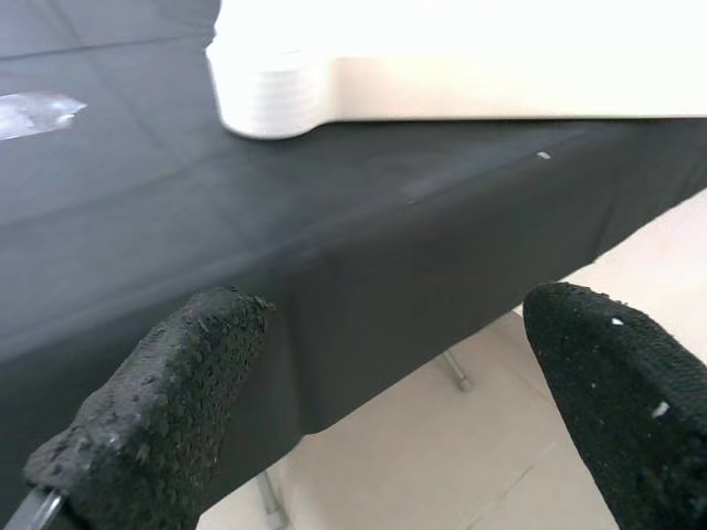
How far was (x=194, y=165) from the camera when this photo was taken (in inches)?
7.65

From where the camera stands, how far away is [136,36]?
30.5cm

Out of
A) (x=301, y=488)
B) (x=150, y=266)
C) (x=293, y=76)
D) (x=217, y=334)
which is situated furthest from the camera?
(x=301, y=488)

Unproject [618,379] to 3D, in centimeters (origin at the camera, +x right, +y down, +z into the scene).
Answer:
(4.0, 1.8, 6.8)

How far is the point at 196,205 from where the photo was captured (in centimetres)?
17.4

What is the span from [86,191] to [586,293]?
0.18m

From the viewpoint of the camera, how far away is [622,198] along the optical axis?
28.7 cm

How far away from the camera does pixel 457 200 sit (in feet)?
0.65

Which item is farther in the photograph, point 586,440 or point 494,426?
point 494,426

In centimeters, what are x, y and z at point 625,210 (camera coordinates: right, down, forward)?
(17.9, -3.6, 29.8)

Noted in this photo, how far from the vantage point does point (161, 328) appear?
7.3 cm

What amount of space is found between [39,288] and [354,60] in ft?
0.52

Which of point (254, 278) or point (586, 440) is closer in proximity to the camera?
point (586, 440)

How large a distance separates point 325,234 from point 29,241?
101mm

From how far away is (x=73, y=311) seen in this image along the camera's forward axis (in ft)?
0.43

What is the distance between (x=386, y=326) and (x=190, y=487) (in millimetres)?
145

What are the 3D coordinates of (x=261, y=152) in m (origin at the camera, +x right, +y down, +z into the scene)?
(-0.044, -0.051, 0.205)

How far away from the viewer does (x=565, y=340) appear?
0.275 feet

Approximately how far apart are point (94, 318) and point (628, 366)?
13.3 centimetres

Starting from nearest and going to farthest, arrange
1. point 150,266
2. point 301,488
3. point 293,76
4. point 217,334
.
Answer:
point 217,334 < point 150,266 < point 293,76 < point 301,488

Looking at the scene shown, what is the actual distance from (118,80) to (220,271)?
0.560ft

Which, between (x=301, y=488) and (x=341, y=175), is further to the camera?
(x=301, y=488)

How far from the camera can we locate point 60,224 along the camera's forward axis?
0.522ft
